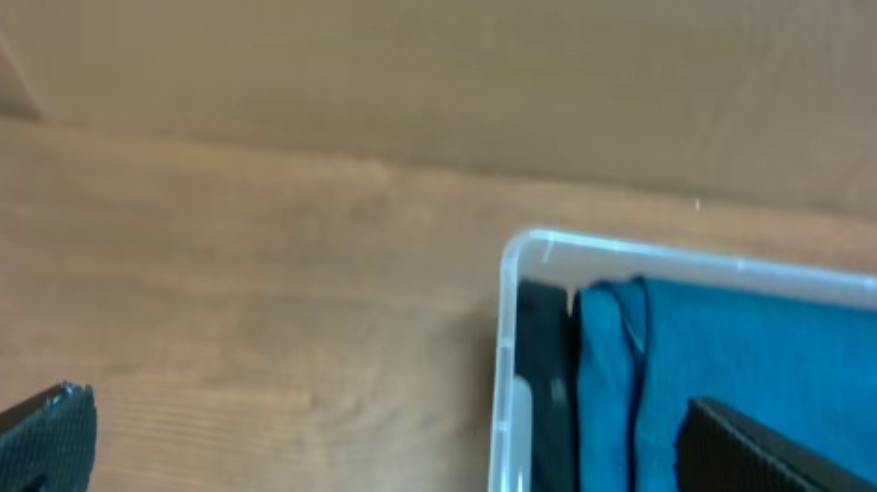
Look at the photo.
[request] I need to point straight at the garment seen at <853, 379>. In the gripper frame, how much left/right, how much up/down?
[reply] 279 mm right / 175 mm down
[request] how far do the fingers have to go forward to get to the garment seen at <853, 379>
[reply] Approx. 203 mm
